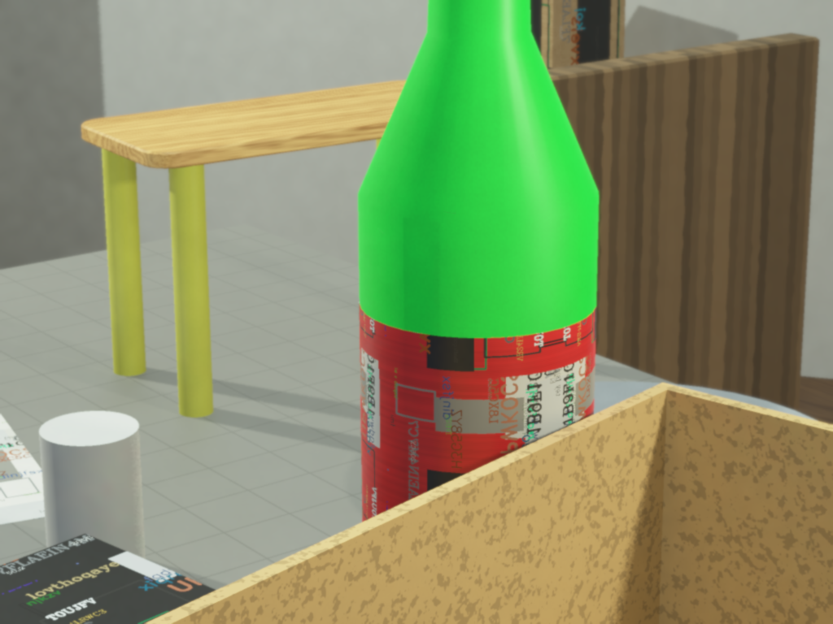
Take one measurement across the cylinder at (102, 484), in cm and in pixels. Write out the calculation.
Actual size ≈ 3.8 cm
Endpoints: (43, 488), (141, 483)
Size in pixels = √((141 − 43)² + (488 − 483)²) = 98 px
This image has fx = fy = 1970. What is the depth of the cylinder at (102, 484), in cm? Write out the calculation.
Depth = focal length × actual size ÷ size in pixels = 1970 × 3.8 ÷ 98 = 76.4 cm
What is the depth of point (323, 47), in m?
3.945
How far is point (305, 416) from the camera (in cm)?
96.4
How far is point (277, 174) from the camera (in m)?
4.055
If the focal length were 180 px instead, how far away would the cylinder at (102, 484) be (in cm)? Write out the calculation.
Depth = focal length × actual size ÷ size in pixels = 180 × 3.8 ÷ 98 = 7.0 cm
